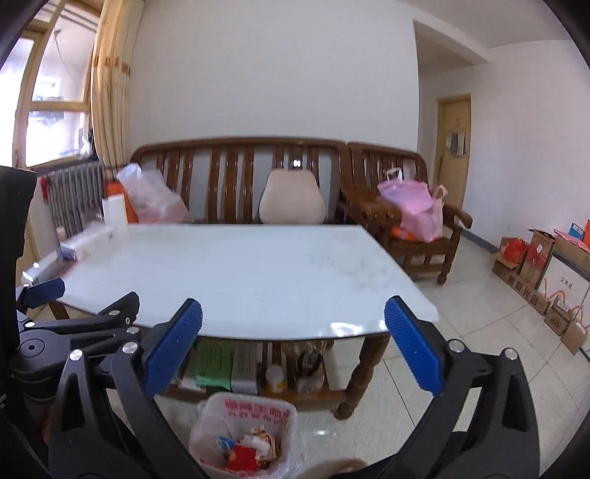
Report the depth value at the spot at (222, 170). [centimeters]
149.2 cm
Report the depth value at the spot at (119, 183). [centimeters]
95.3 cm
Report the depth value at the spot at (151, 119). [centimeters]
133.6 cm
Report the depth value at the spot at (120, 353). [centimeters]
6.0 cm
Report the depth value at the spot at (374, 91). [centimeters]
144.0 cm
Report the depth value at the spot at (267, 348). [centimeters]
67.7 cm
